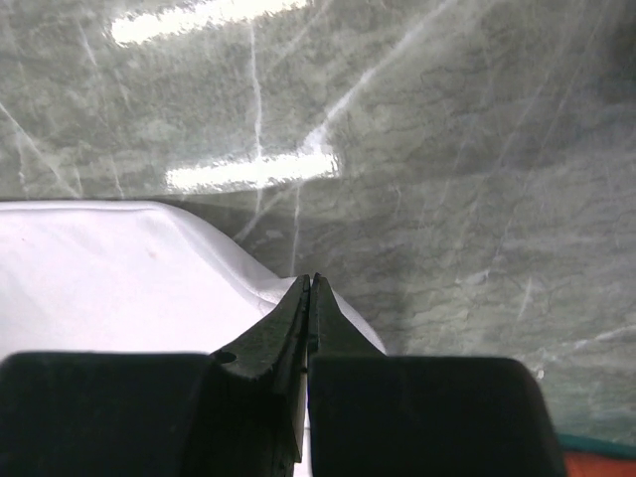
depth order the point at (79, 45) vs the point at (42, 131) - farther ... the point at (42, 131)
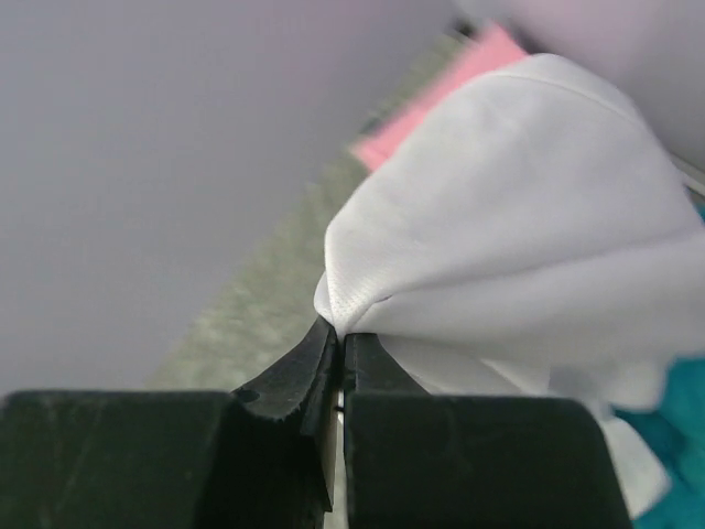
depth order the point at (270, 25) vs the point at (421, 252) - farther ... the point at (270, 25)
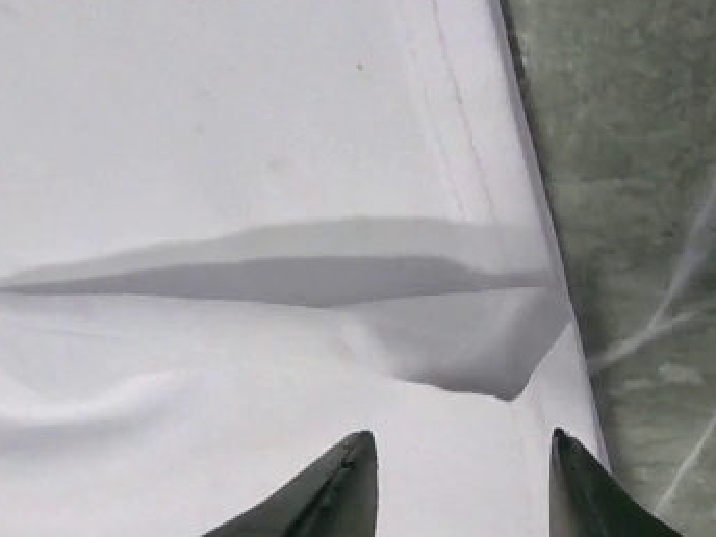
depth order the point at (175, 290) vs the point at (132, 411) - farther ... the point at (132, 411)
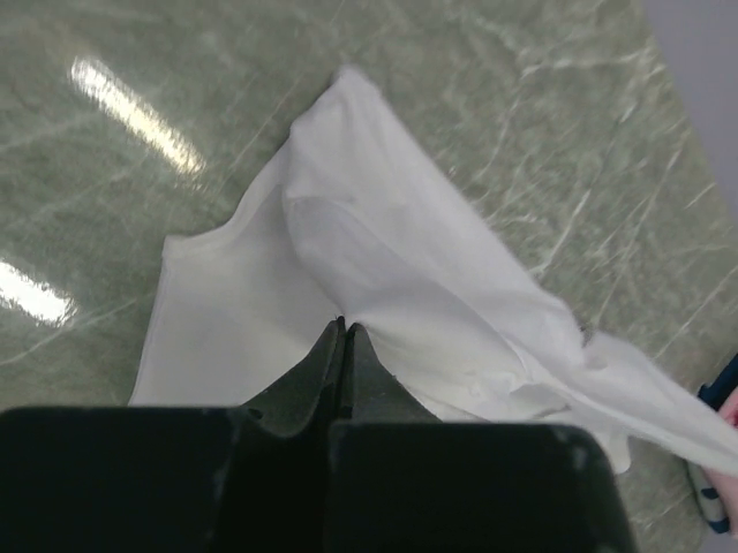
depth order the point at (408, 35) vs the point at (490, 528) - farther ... the point at (408, 35)
